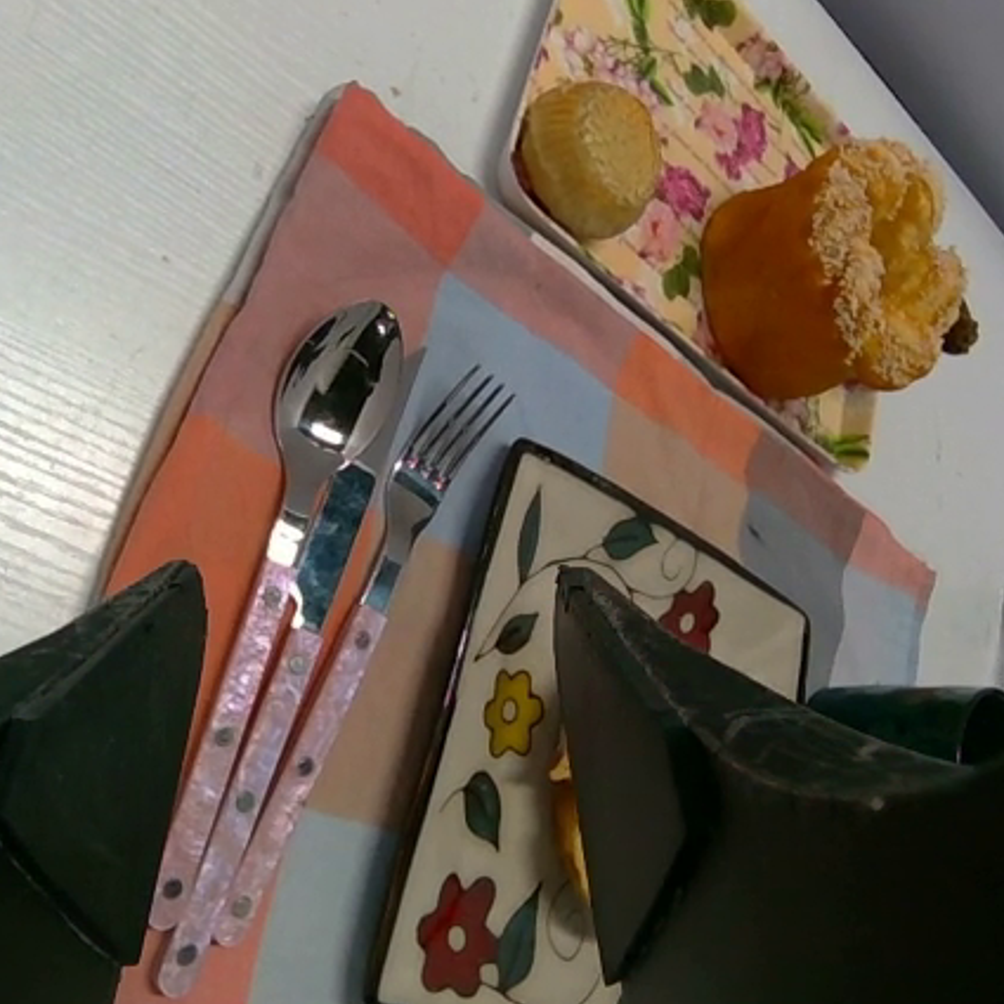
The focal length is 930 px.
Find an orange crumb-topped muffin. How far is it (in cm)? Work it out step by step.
Location: (830, 284)
Endpoints: (708, 311), (940, 246)
Size in pixels = √((940 − 708)² + (311 − 246)²) = 241 px
Actual size ≈ 11.8 cm
Depth = focal length × actual size / size in pixels = 930 × 11.8 / 241 = 45.5 cm
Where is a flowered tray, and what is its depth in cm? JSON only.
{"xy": [646, 22], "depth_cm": 47.3}
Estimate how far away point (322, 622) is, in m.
0.32
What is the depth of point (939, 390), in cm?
63.4
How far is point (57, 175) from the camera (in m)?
0.29
